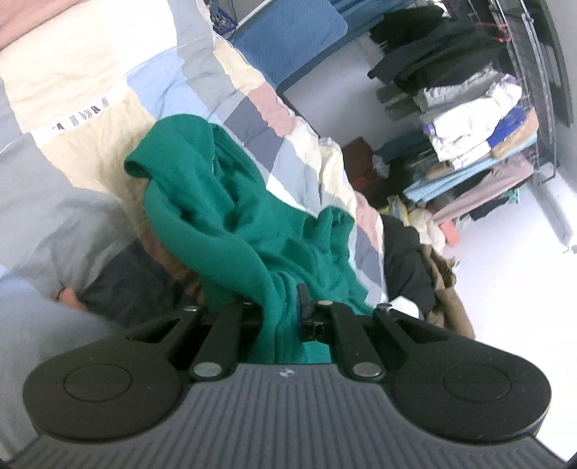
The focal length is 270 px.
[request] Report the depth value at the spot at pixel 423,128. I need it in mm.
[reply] 1422
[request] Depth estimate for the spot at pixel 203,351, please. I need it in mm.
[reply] 68
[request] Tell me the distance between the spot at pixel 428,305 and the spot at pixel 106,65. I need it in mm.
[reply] 1296
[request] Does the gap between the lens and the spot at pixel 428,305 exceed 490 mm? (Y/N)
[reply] Y.
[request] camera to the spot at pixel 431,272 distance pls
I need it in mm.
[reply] 1120
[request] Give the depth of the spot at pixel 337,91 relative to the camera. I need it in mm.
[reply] 2353
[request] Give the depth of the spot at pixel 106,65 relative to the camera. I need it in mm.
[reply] 359
